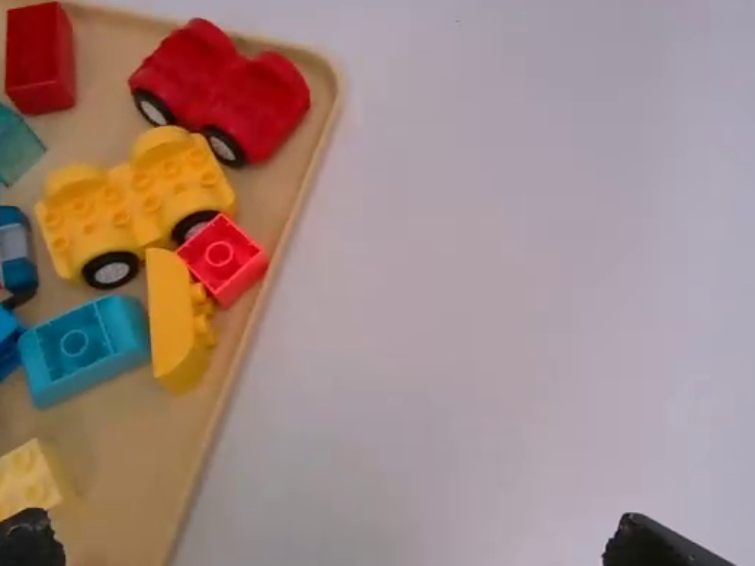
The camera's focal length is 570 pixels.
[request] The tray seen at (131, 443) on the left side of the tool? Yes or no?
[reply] yes
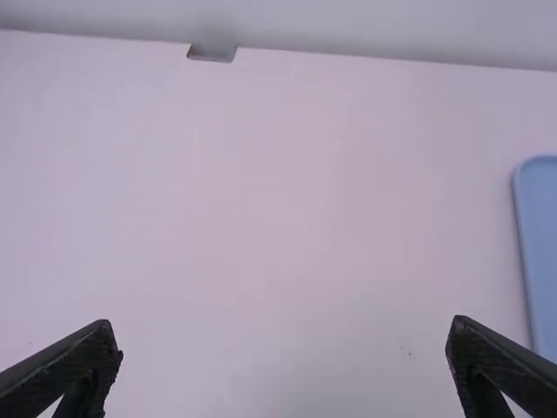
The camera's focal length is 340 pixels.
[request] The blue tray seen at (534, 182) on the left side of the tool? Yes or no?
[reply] no
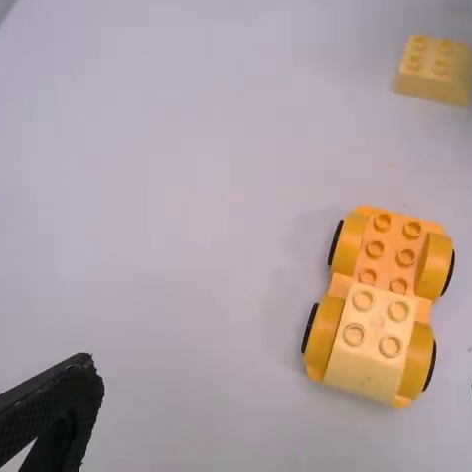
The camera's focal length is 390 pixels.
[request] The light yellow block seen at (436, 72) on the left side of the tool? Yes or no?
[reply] no
